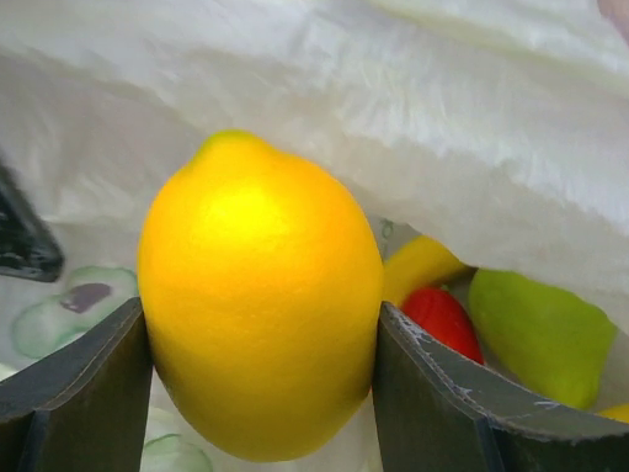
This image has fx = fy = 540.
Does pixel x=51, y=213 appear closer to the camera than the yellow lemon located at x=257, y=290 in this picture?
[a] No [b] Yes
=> a
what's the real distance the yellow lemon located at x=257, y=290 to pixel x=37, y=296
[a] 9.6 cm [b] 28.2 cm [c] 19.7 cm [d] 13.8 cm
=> d
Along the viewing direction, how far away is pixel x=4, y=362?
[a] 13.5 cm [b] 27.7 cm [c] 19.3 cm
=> c
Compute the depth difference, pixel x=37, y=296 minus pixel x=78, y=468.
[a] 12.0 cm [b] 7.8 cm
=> a
